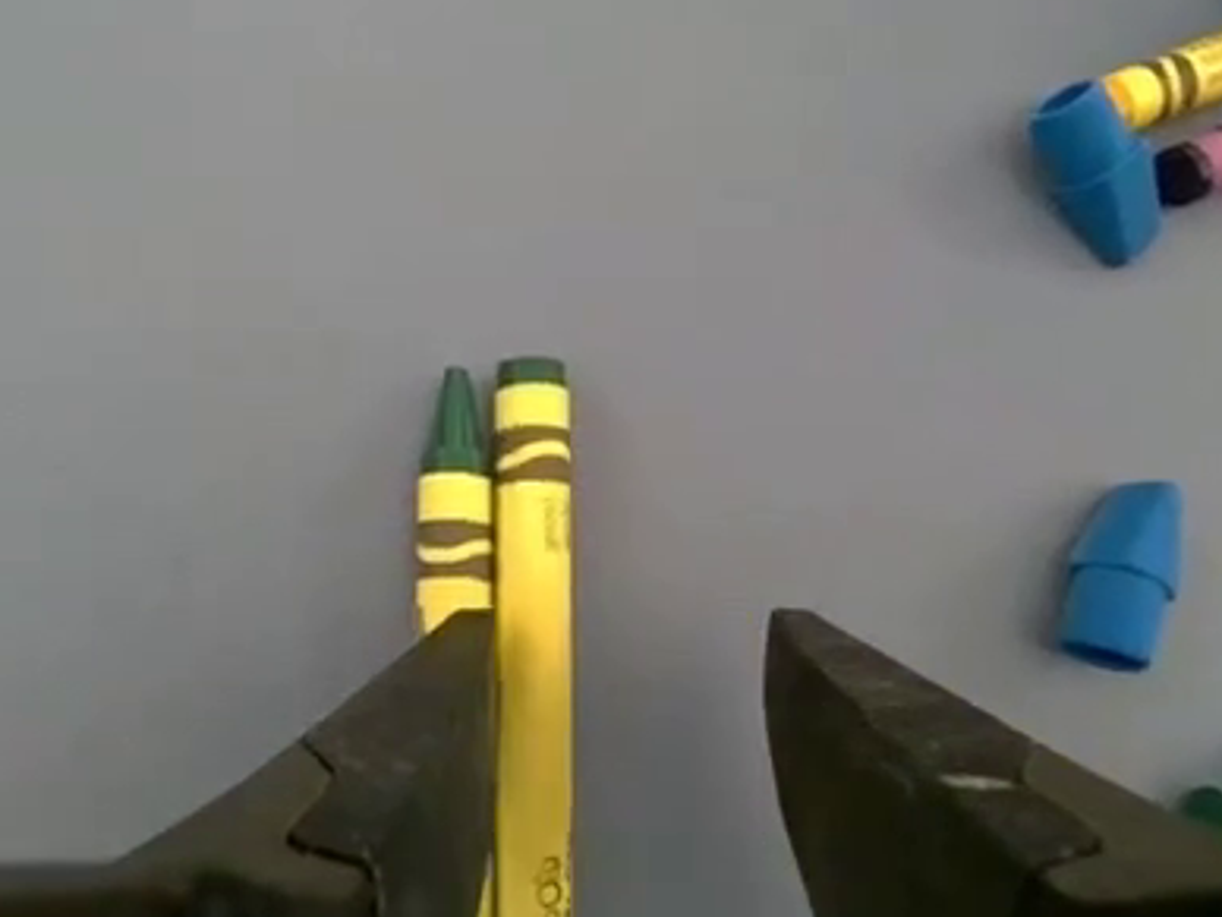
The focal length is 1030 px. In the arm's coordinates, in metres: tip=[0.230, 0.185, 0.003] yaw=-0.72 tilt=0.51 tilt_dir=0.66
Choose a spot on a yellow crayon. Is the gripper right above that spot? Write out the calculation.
Yellow crayon: pixel (533, 401)
Where the gripper would land: (617, 656)
Gap right in the image ≈ -0.011 m
Gap up in the image ≈ 0.029 m
Image right, in the arm's axes = (cos(yaw), sin(yaw)) = (cos(-0.72), sin(-0.72)) = (0.752, -0.659)
Image up, in the arm's axes = (-sin(yaw), cos(yaw)) = (0.659, 0.752)
Move = gap right × image right + gap up × image up = -0.011 × (0.752, -0.659) + 0.029 × (0.659, 0.752) = (0.011, 0.029) m
Target = tip + move = (0.230, 0.185) + (0.011, 0.029) = (0.241, 0.214) m
Distance to move = √(0.011² + 0.029²) = 0.031 m
Lined up (within 0.02 m)? 0.031 ≥ 0.02, so no
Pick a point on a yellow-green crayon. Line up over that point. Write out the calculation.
Yellow-green crayon: pixel (458, 496)
Where the gripper would land: (617, 656)
Gap right in the image ≈ -0.019 m
Gap up in the image ≈ 0.018 m
Image right, in the arm's axes = (cos(yaw), sin(yaw)) = (cos(-0.72), sin(-0.72)) = (0.752, -0.659)
Image up, in the arm's axes = (-sin(yaw), cos(yaw)) = (0.659, 0.752)
Move = gap right × image right + gap up × image up = -0.019 × (0.752, -0.659) + 0.018 × (0.659, 0.752) = (-0.002, 0.026) m
Target = tip + move = (0.230, 0.185) + (-0.002, 0.026) = (0.228, 0.211) m
Distance to move = √((-0.002)² + 0.026²) = 0.026 m
Lined up to begin with (within 0.02 m)? 0.026 ≥ 0.02, so no
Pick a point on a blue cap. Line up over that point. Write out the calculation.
Blue cap: pixel (1116, 597)
Where the gripper would land: (617, 656)
Gap right in the image ≈ 0.061 m
Gap up in the image ≈ 0.007 m
Image right, in the arm's axes = (cos(yaw), sin(yaw)) = (cos(-0.72), sin(-0.72)) = (0.752, -0.659)
Image up, in the arm's axes = (-sin(yaw), cos(yaw)) = (0.659, 0.752)
Move = gap right × image right + gap up × image up = 0.061 × (0.752, -0.659) + 0.007 × (0.659, 0.752) = (0.050, -0.035) m
Target = tip + move = (0.230, 0.185) + (0.050, -0.035) = (0.280, 0.150) m
Distance to move = √(0.050² + (-0.035)²) = 0.061 m
Lined up to begin with (within 0.02 m)? 0.061 ≥ 0.02, so no
